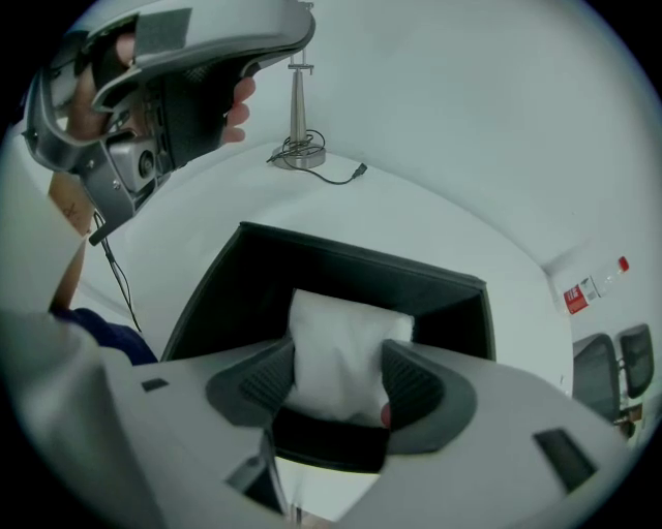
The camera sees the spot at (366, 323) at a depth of 0.101 metres.
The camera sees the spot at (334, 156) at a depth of 0.423 metres.
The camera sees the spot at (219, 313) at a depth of 0.102 metres.
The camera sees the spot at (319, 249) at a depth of 0.107 metres.
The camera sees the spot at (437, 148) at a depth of 0.282 metres.
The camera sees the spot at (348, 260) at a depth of 0.107 metres.
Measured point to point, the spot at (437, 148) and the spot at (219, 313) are 0.495 metres apart.
